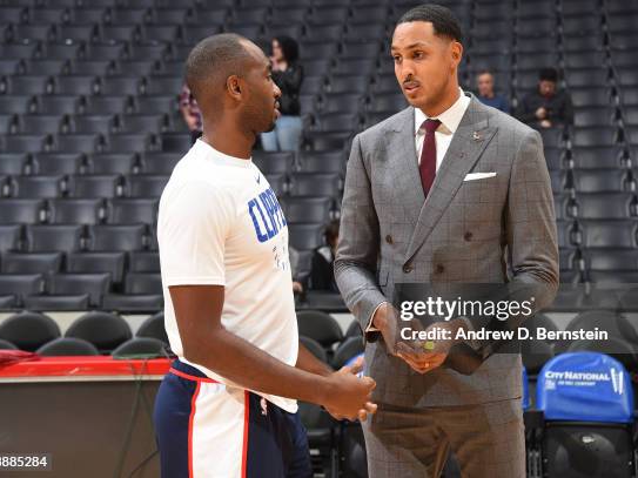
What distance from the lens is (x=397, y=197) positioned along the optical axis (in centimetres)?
234

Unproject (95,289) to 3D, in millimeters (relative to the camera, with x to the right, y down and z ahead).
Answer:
(-1785, 404, 7533)

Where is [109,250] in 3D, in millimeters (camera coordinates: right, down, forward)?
(-1824, 102, 8217)

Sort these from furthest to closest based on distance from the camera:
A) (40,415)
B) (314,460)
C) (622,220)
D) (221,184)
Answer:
(622,220) → (314,460) → (40,415) → (221,184)

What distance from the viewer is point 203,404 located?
217 cm

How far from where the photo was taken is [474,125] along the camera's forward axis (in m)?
2.36

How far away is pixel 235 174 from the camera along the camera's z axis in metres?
2.19

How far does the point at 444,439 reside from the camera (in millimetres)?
2333

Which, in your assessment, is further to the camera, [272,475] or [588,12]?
[588,12]

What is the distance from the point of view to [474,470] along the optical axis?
2.27 metres

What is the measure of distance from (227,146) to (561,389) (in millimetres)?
3233

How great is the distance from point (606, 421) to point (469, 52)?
722 centimetres

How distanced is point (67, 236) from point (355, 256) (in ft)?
20.9

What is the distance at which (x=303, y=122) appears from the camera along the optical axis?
1019 cm

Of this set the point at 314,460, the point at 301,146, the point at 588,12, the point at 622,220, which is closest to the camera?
the point at 314,460

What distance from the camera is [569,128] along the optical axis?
9469mm

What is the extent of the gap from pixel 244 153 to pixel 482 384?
79cm

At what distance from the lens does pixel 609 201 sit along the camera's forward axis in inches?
326

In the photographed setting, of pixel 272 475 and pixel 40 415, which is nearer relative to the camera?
pixel 272 475

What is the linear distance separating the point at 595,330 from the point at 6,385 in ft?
9.30

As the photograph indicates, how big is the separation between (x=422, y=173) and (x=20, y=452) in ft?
8.75

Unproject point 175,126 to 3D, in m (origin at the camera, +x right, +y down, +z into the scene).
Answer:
(-1.61, -1.27, 10.58)

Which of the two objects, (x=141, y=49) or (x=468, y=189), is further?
(x=141, y=49)
